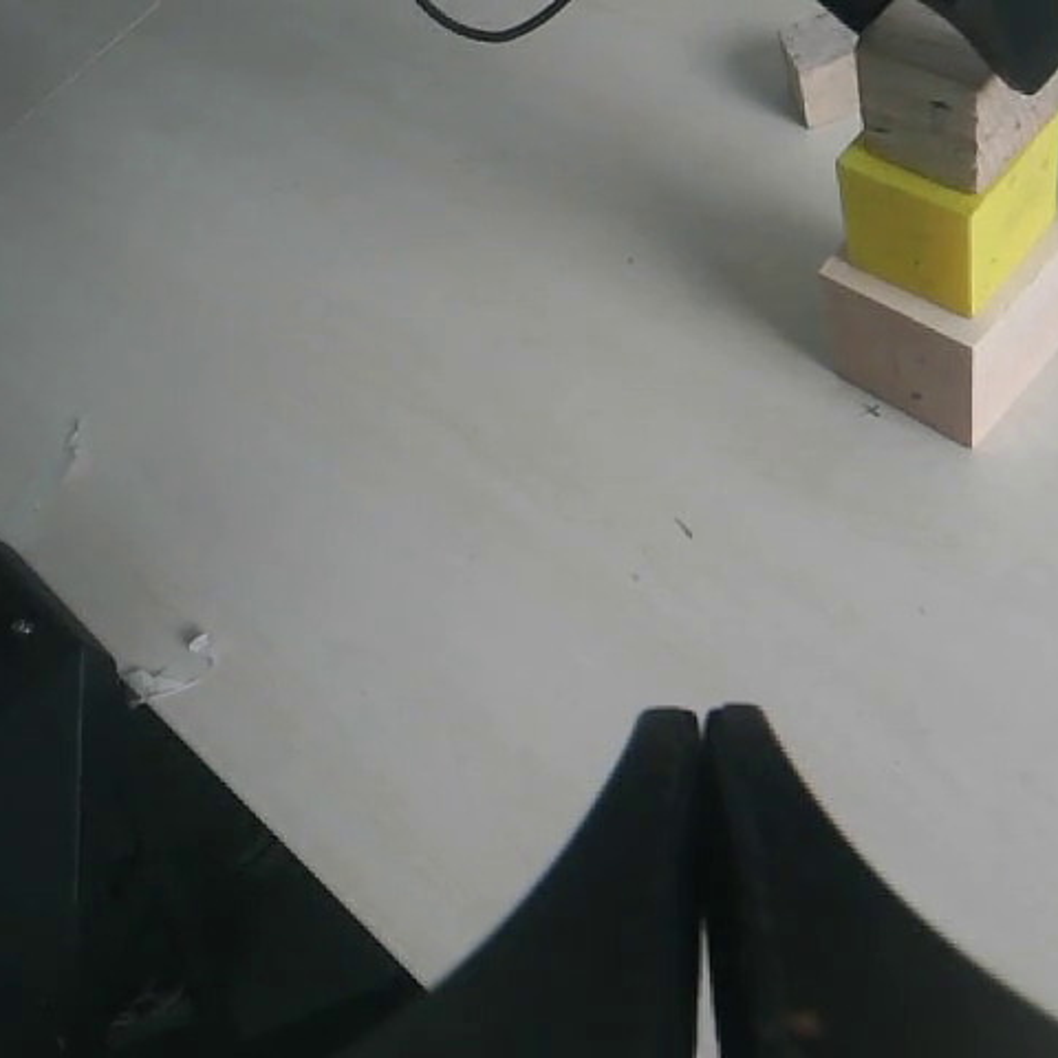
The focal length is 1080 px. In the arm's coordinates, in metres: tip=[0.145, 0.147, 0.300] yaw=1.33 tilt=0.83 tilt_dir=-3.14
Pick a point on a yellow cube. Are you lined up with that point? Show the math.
Yellow cube: pixel (944, 243)
Spot straight below the gripper: (894, 948)
Error right in the picture ≈ 0.041 m
Error up in the picture ≈ 0.240 m
Picture right, in the arm's axes = (cos(yaw), sin(yaw)) = (cos(1.33), sin(1.33)) = (0.238, 0.971)
Picture up, in the arm's axes = (-sin(yaw), cos(yaw)) = (-0.971, 0.238)
Move = error right · picture right + error up · picture up = 0.041 · (0.238, 0.971) + 0.240 · (-0.971, 0.238) = (-0.223, 0.097) m
New position = tip + move = (0.145, 0.147) + (-0.223, 0.097) = (-0.078, 0.244) m
Length of the move = √((-0.223)² + 0.097²) = 0.243 m
Lined up (within 0.02 m)? 0.243 ≥ 0.02, so no
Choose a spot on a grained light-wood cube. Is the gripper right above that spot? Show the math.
Grained light-wood cube: pixel (944, 369)
Spot straight below the gripper: (894, 948)
Error right in the picture ≈ 0.039 m
Error up in the picture ≈ 0.223 m
Picture right, in the arm's axes = (cos(yaw), sin(yaw)) = (cos(1.33), sin(1.33)) = (0.238, 0.971)
Picture up, in the arm's axes = (-sin(yaw), cos(yaw)) = (-0.971, 0.238)
Move = error right · picture right + error up · picture up = 0.039 · (0.238, 0.971) + 0.223 · (-0.971, 0.238) = (-0.207, 0.091) m
New position = tip + move = (0.145, 0.147) + (-0.207, 0.091) = (-0.062, 0.238) m
Length of the move = √((-0.207)² + 0.091²) = 0.226 m
Lined up (within 0.02 m)? 0.226 ≥ 0.02, so no
